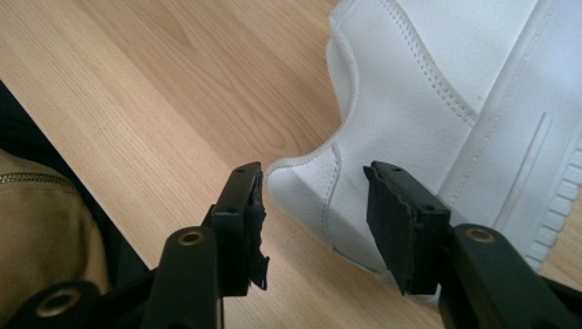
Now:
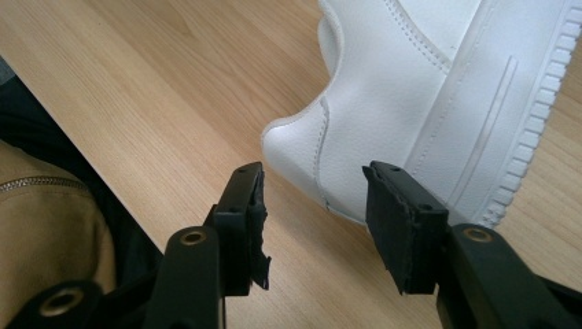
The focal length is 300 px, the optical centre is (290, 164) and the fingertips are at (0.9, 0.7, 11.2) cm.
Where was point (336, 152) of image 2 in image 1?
[347, 203]
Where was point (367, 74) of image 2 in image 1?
[384, 122]
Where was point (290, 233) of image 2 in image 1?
[291, 263]
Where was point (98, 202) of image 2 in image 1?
[84, 199]
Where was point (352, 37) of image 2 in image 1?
[368, 76]
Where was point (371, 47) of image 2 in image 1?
[389, 91]
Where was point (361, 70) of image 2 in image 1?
[378, 116]
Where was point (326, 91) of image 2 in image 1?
[337, 135]
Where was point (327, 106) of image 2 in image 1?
[339, 153]
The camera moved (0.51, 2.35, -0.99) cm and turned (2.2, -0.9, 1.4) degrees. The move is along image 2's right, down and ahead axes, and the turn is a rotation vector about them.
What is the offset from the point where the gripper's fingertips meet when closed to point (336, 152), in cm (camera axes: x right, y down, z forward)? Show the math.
Same point in image 1: (347, 203)
Lens distortion: small
With the camera's turn undone = (347, 203) rotated by (-2.2, 0.9, -1.4) degrees = (353, 213)
Parallax in y = 213 - 152 = 61 px
Pixels from centre = 213 - 164 = 49 px
Depth = (focal length · move down - pixels from centre · move ahead) / parallax = (300 · 2.35 - 49 · (-0.99)) / 61 = (705 - (-48.51)) / 61 = 753.51 / 61 = 12.4 cm
Right of the camera = (x - centre x) · depth / focal length = (336 - 290) · 12.4 / 300 = 1.9 cm
Down from the camera = (y - centre y) · depth / focal length = (152 - 164) · 12.4 / 300 = -0.5 cm
Offset = (right, down, depth) - fingertips = (1.9, -0.5, 12.4) - (0.9, 0.7, 11.2) = (1.0, -1.2, 1.2) cm
Would the fingertips close on that exact spot? maybe
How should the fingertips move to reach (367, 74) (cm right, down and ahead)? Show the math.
Same point in image 1: (384, 122)
Lens distortion: small
With the camera's turn undone = (384, 122) rotated by (-2.2, 0.9, -1.4) degrees = (388, 131)
Parallax in y = 131 - 74 = 57 px
Pixels from centre = 131 - 164 = -33 px
Depth = (focal length · move down - pixels from centre · move ahead) / parallax = (300 · 2.35 - (-33) · (-0.99)) / 57 = (705 - 32.67) / 57 = 672.33 / 57 = 11.8 cm
Right of the camera = (x - centre x) · depth / focal length = (367 - 290) · 11.8 / 300 = 3.0 cm
Down from the camera = (y - centre y) · depth / focal length = (74 - 164) · 11.8 / 300 = -3.5 cm
Offset = (right, down, depth) - fingertips = (3.0, -3.5, 11.8) - (0.9, 0.7, 11.2) = (2.1, -4.2, 0.6) cm
Would the fingertips close on that exact spot? no
